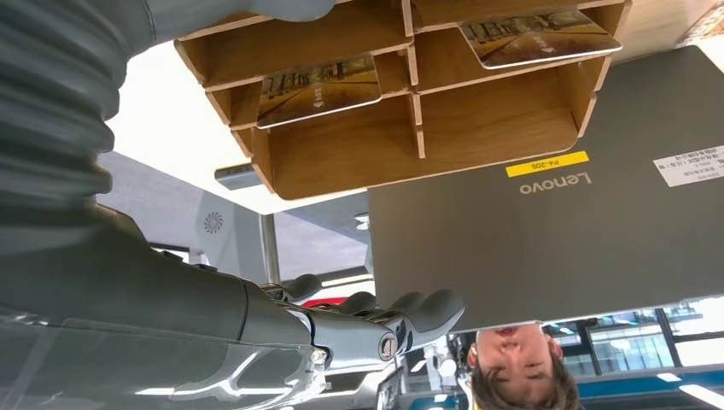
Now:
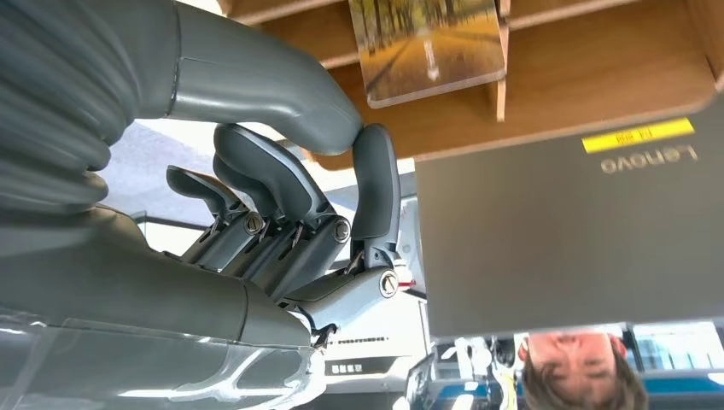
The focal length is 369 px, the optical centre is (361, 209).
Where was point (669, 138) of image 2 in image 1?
[571, 165]
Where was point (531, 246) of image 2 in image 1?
[465, 258]
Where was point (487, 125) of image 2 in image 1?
[415, 162]
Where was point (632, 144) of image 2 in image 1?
[544, 170]
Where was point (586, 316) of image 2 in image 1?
[508, 315]
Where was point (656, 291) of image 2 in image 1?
[561, 292]
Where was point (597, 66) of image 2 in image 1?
[496, 116]
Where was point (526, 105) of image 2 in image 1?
[442, 146]
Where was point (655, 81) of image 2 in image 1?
[537, 129]
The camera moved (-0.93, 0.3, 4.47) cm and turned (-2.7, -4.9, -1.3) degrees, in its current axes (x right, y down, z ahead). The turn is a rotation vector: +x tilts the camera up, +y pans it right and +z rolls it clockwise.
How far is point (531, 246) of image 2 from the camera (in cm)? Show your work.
Same point in image 1: (465, 258)
Lens distortion: small
With the camera's turn undone = (465, 258) rotated by (2.7, 4.9, 1.3) degrees = (498, 244)
Parallax in x = 498 - 531 = -33 px
Pixels from centre = 498 - 361 = 137 px
Depth = (focal length * move right - pixels from centre * move ahead) / parallax = (369 * (-0.93) - 137 * 4.47) / (-33) = (-343.17 - 612.39) / (-33) = -955.56 / (-33) = 29.0 cm
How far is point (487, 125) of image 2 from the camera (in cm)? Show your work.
Same point in image 1: (415, 162)
Lens distortion: small
With the camera's turn undone = (415, 162) rotated by (2.7, 4.9, 1.3) degrees = (450, 145)
Parallax in x = 450 - 487 = -37 px
Pixels from centre = 450 - 361 = 89 px
Depth = (focal length * move right - pixels from centre * move ahead) / parallax = (369 * (-0.93) - 89 * 4.47) / (-37) = (-343.17 - 397.83) / (-37) = -741 / (-37) = 20.0 cm
